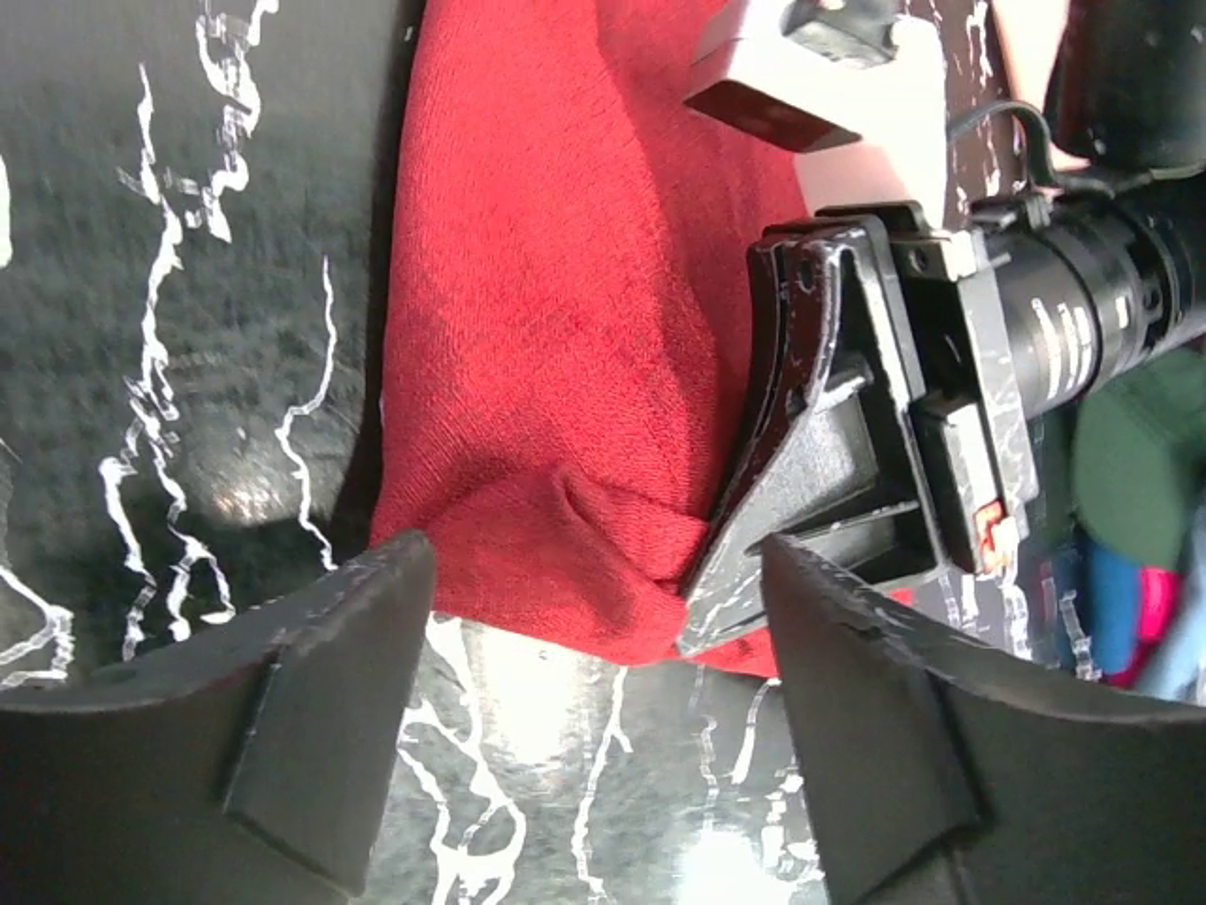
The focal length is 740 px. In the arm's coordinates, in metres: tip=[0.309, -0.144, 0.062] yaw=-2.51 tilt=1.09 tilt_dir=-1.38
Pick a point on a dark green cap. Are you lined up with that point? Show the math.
Dark green cap: at (1140, 428)
Where the gripper would land if it went straight down: (515, 547)
Gap right in the image ≈ 0.438 m
Gap up in the image ≈ 0.061 m
Image right, in the arm's axes = (cos(yaw), sin(yaw)) = (cos(-2.51), sin(-2.51)) = (-0.807, -0.590)
Image up, in the arm's axes = (-sin(yaw), cos(yaw)) = (0.590, -0.807)
Move = gap right × image right + gap up × image up = 0.438 × (-0.807, -0.590) + 0.061 × (0.590, -0.807) = (-0.317, -0.308) m
New position = tip + move = (0.309, -0.144) + (-0.317, -0.308) = (-0.008, -0.452) m
Distance to move = √((-0.317)² + (-0.308)²) = 0.442 m
Lined up (within 0.02 m)? 0.442 ≥ 0.02, so no
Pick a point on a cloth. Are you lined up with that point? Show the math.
Cloth: at (579, 215)
Where the gripper would land if it went straight down: (515, 547)
Gap right in the image ≈ 0.023 m
Gap up in the image ≈ 0.089 m
Image right, in the arm's axes = (cos(yaw), sin(yaw)) = (cos(-2.51), sin(-2.51)) = (-0.807, -0.590)
Image up, in the arm's axes = (-sin(yaw), cos(yaw)) = (0.590, -0.807)
Move = gap right × image right + gap up × image up = 0.023 × (-0.807, -0.590) + 0.089 × (0.590, -0.807) = (0.034, -0.085) m
New position = tip + move = (0.309, -0.144) + (0.034, -0.085) = (0.343, -0.229) m
Distance to move = √(0.034² + (-0.085)²) = 0.092 m
Lined up (within 0.02 m)? 0.092 ≥ 0.02, so no
